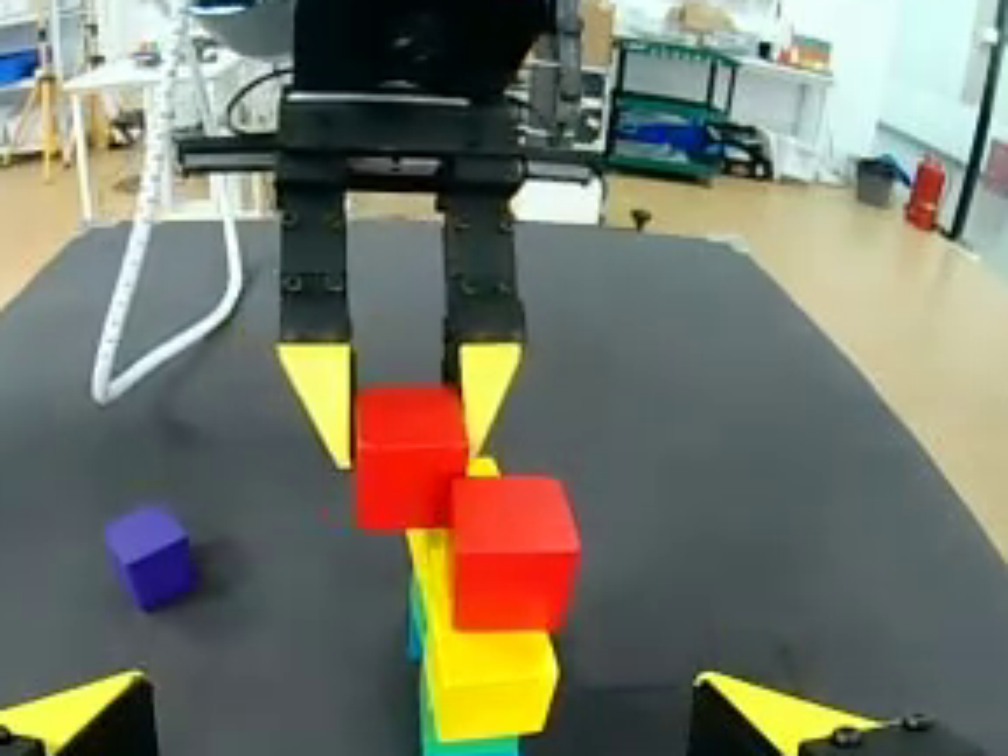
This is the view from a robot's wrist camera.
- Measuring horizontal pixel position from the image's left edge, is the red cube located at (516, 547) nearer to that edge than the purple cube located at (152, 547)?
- No.
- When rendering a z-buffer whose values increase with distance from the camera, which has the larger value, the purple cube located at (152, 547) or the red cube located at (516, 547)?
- The purple cube.
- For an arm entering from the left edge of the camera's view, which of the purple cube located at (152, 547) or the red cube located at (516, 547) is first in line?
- The purple cube.
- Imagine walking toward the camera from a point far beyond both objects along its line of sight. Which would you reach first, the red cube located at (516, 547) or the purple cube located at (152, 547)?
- The purple cube.
